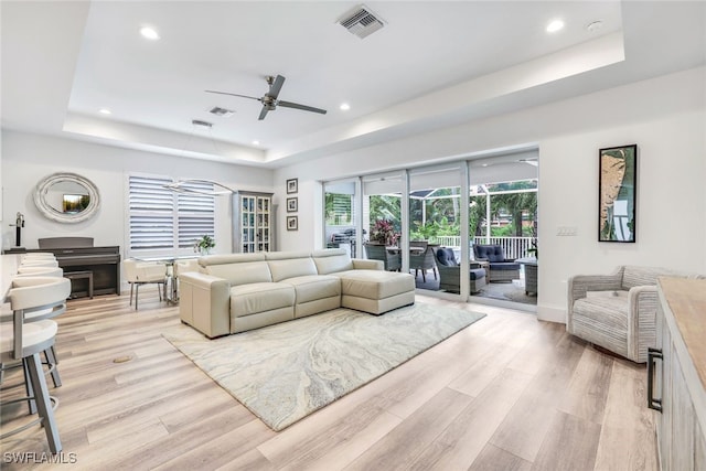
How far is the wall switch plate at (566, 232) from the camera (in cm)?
391.0
